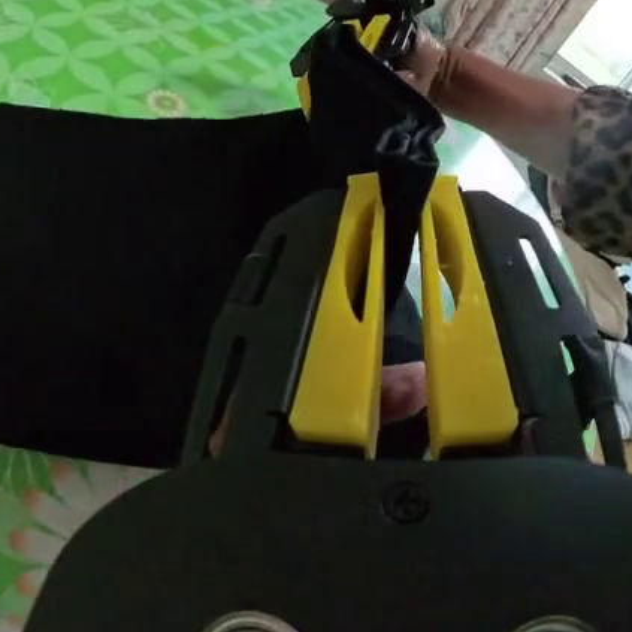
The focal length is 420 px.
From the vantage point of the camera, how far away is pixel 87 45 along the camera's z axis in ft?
1.29

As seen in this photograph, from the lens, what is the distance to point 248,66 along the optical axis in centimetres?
52.2

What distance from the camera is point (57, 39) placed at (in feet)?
1.23

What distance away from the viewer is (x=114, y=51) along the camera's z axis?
409 millimetres

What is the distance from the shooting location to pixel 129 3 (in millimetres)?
472

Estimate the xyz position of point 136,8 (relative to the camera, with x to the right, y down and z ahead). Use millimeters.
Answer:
(-286, -417, 475)

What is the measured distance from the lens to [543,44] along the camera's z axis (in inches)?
66.57

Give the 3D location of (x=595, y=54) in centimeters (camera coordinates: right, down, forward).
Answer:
(192.4, -169.3, 205.2)

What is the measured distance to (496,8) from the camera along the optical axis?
5.103ft

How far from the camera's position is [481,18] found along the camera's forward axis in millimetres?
1633

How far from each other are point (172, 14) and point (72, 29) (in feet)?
0.58

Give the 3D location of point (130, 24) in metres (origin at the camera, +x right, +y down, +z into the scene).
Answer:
(-0.272, -0.366, 0.451)

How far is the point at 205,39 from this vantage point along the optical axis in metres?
0.51

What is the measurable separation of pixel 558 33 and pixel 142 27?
225.6 centimetres

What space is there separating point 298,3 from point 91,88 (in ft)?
2.06
